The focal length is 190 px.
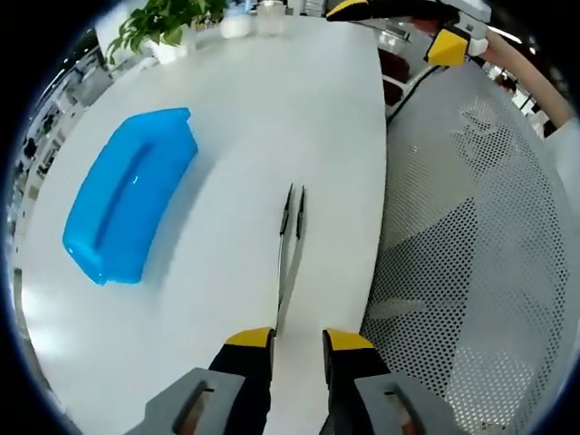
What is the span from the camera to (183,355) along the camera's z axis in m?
0.12

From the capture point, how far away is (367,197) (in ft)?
0.56

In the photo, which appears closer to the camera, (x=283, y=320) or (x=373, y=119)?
(x=283, y=320)

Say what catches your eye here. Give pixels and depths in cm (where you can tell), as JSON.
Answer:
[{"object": "blue container", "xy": [131, 204]}, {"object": "white desk", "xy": [227, 119], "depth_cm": 19.1}]

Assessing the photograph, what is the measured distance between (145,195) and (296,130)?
0.544ft

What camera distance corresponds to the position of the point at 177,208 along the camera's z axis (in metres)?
0.15

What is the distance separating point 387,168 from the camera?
19.4cm

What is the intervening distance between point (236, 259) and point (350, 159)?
14.7 centimetres

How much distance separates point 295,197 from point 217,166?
0.283 feet

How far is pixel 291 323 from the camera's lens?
0.13 m

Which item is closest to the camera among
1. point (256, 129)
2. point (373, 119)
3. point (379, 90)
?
point (256, 129)

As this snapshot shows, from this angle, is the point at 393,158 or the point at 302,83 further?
the point at 302,83

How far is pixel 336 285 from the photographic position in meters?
0.14

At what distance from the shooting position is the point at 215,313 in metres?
0.13

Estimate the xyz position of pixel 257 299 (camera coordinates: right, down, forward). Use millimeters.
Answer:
(-32, 48, 137)

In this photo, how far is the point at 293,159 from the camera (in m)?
0.18

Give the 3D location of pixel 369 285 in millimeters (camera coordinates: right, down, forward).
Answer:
(57, 41, 146)

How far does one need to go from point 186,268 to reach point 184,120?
0.14 m
